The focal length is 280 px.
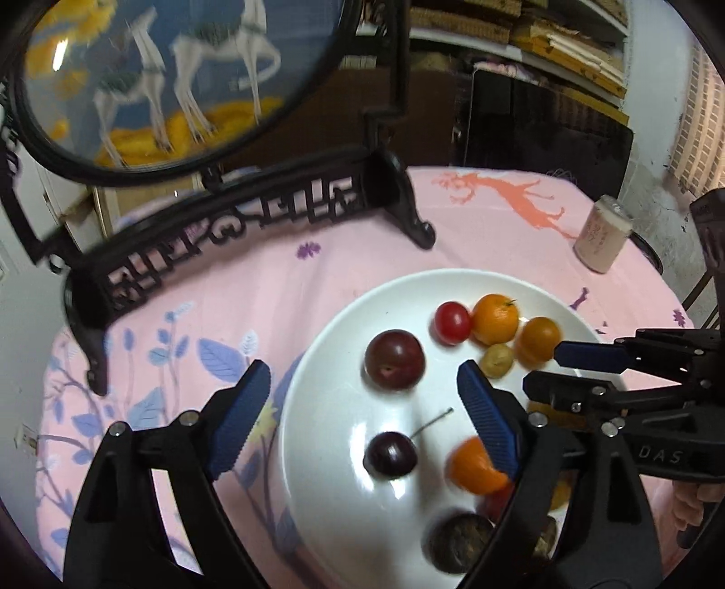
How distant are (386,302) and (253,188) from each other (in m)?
0.154

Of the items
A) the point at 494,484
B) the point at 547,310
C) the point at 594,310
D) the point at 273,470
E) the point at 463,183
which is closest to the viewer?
the point at 494,484

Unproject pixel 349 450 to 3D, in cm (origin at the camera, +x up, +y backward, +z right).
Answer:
(-10.0, -15.0, -0.8)

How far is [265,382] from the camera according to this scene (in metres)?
0.110

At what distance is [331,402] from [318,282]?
123mm

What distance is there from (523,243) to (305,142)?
2.646 feet

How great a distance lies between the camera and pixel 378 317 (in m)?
0.201

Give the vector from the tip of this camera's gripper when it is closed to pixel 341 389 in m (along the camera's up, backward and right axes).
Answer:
(-0.031, -0.041, -0.013)

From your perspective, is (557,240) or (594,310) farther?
(557,240)

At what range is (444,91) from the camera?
76.0 centimetres

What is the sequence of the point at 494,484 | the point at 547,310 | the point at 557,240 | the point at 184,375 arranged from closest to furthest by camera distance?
the point at 494,484 → the point at 184,375 → the point at 547,310 → the point at 557,240

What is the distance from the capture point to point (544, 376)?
0.119 m

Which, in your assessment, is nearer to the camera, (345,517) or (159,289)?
(345,517)

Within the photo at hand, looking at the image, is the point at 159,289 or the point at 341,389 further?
the point at 159,289

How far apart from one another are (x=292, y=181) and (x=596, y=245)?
0.365 meters

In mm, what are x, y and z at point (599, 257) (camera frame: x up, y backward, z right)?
(38, -260, 304)

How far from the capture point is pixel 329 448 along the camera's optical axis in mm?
146

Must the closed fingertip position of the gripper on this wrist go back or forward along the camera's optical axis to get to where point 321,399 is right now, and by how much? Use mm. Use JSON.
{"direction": "forward", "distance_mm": 30}

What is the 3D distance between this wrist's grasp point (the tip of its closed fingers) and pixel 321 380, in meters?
0.048

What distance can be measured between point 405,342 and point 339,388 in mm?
52

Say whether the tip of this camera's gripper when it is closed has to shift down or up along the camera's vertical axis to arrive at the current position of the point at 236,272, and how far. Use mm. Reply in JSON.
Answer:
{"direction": "up", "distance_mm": 50}

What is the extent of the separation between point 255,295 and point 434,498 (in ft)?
0.717

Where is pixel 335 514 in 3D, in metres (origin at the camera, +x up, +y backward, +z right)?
(-0.124, -0.114, -0.015)

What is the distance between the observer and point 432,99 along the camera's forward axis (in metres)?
0.780

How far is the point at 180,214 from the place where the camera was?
0.651 feet

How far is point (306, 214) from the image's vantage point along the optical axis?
282mm

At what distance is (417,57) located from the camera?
73.3 centimetres
